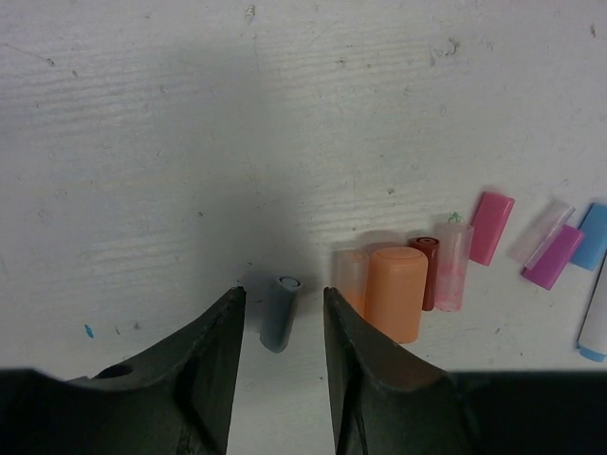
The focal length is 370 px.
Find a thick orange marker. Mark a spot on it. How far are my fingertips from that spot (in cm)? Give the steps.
Where the fingertips would meet: pixel (288, 291), depth ≈ 14.8 cm
Thick orange marker: pixel (399, 267), depth ≈ 14.3 cm
Forward = object depth − fingertip depth = 14.3 − 14.8 = -0.5 cm
Right of the fingertips ≈ 4.3 cm
Down from the fingertips ≈ -1.0 cm
Total distance = √(forward² + right² + down²) = √((-0.5)² + 4.3² + (-1.0)²) = 4.4 cm
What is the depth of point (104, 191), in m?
0.131
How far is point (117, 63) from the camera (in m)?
0.119
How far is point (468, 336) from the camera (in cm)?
18.3
